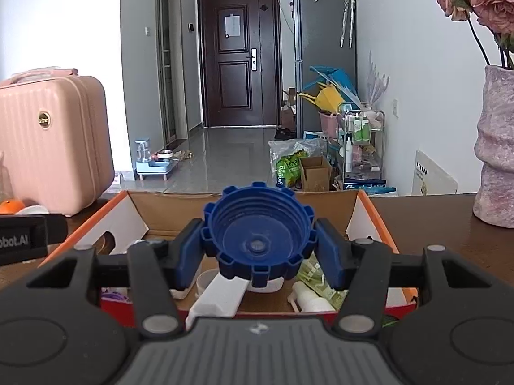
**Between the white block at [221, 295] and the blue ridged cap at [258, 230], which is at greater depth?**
The white block lies farther out.

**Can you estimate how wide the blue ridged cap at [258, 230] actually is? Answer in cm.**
I'd estimate 4.5 centimetres.

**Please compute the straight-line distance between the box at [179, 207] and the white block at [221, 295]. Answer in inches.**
Around 9.7 inches.

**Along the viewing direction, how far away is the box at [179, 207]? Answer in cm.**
The box at [179, 207] sits about 44.4 centimetres away.

